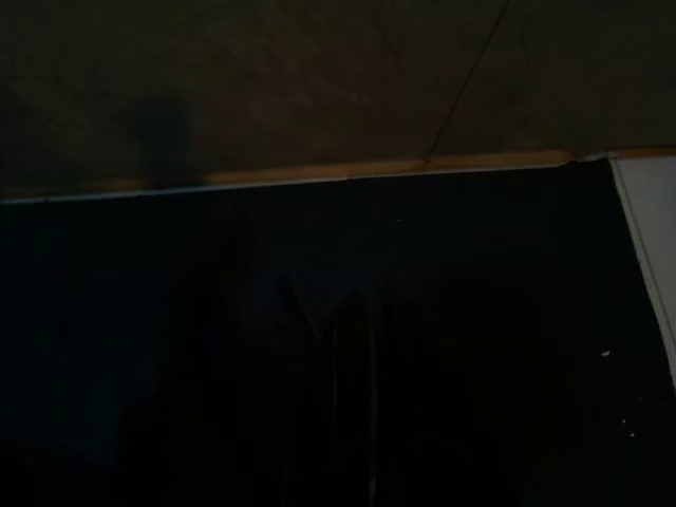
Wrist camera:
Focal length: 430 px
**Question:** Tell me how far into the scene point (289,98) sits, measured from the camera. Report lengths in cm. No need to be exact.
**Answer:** The camera is 50 cm from point (289,98).

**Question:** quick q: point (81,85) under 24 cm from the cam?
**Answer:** No

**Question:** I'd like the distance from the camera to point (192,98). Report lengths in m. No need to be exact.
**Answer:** 0.48 m from the camera.

